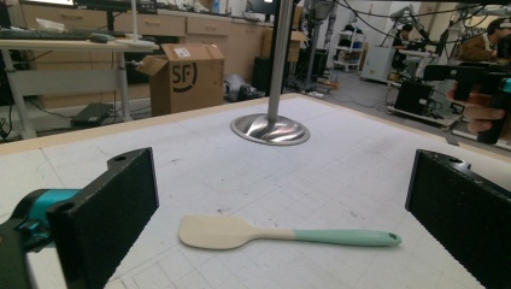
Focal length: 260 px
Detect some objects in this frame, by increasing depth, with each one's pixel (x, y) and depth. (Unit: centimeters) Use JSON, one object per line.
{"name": "green and beige spatula", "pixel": [201, 231], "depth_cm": 24.1}
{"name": "white desk", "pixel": [353, 170], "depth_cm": 38.6}
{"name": "metal stand", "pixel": [271, 129], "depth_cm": 48.2}
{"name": "black keyboard", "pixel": [42, 36], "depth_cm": 127.2}
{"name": "black keyboard", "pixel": [87, 31], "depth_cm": 153.5}
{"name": "white desk", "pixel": [30, 82], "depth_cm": 159.9}
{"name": "brown cardboard box", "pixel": [187, 77], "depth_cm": 190.5}
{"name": "wooden drawer cabinet", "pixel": [69, 18], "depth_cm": 192.8}
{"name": "wooden drawer cabinet", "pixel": [147, 24], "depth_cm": 242.4}
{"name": "wooden drawer cabinet", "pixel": [194, 25], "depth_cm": 277.8}
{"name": "brown cardboard box", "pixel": [297, 37], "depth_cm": 324.3}
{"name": "wooden drawer cabinet", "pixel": [245, 41], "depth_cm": 336.0}
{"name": "metal stand", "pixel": [309, 86], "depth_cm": 376.5}

